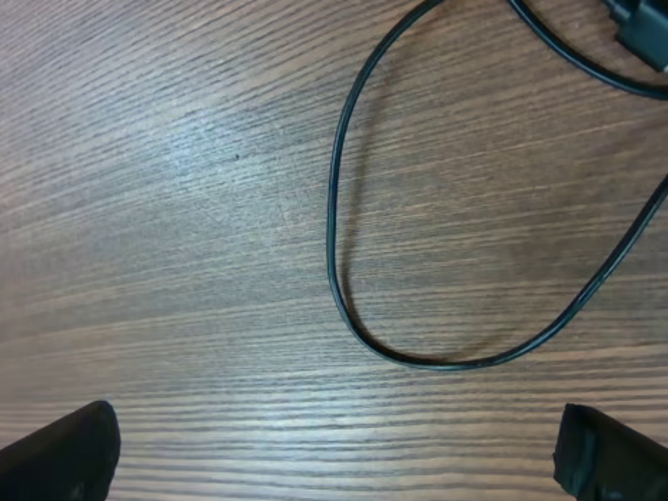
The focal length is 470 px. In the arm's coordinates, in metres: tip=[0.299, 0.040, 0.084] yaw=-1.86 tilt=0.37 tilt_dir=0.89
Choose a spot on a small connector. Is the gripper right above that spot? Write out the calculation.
Small connector: pixel (661, 29)
Where the gripper would land: (429, 280)
Offset right in the picture ~ 0.062 m
Offset up in the picture ~ 0.084 m
Picture right, in the arm's axes = (cos(yaw), sin(yaw)) = (cos(-1.86), sin(-1.86)) = (-0.285, -0.958)
Picture up, in the arm's axes = (-sin(yaw), cos(yaw)) = (0.958, -0.285)
Move = offset right * picture right + offset up * picture up = 0.062 * (-0.285, -0.958) + 0.084 * (0.958, -0.285) = (0.063, -0.083) m
Target = tip + move = (0.299, 0.040) + (0.063, -0.083) = (0.362, -0.043) m
Distance to move = sqrt(0.063**2 + (-0.083)**2) = 0.104 m
Lined up (within 0.02 m)? 0.104 >= 0.02, so no
